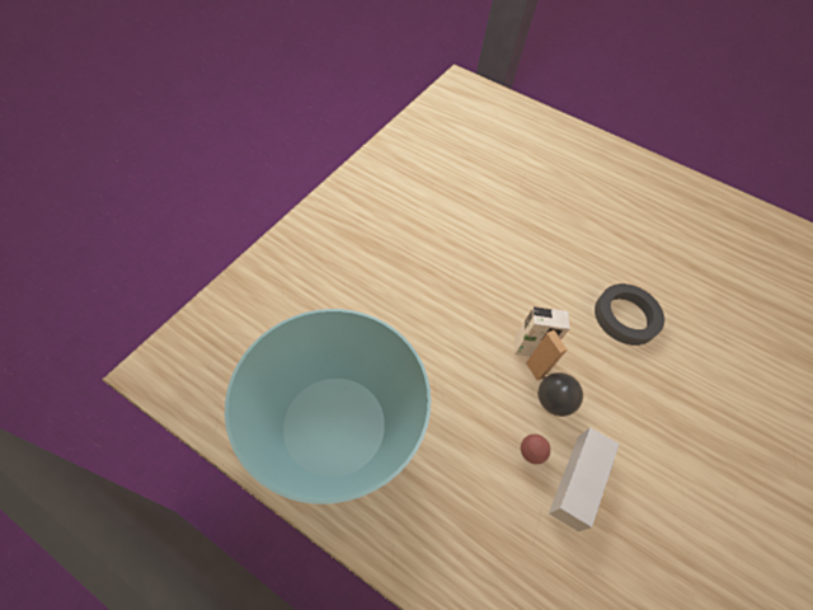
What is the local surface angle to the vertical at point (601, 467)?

90 degrees

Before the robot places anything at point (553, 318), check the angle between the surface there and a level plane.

0 degrees

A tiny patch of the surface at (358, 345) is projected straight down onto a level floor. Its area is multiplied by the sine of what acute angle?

23 degrees

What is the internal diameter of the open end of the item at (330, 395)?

10 inches

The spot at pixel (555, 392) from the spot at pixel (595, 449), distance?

4 inches

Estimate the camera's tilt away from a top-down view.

33 degrees

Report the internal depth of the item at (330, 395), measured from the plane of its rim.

5 inches

